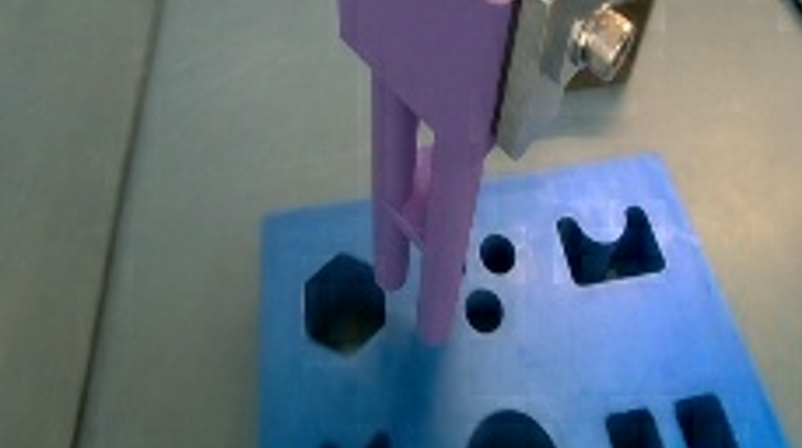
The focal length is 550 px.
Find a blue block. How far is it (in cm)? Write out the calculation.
Position in the image: (597, 358)
Edges: (264, 374), (754, 374)
Size in pixels = 754 - 264 = 490 px
True size ≈ 22.5 cm
Distance from the camera = focal length × true size / size in pixels = 550 × 22.5 / 490 = 25.3 cm
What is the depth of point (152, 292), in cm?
32.3
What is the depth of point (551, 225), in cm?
29.0
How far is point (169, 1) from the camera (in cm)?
45.7
